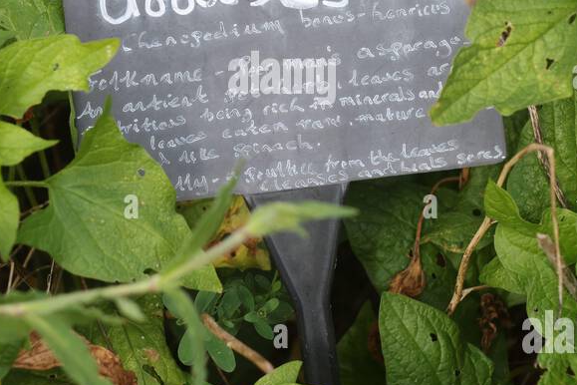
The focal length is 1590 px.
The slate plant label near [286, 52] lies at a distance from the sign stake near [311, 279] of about eighty-eight millimetres.
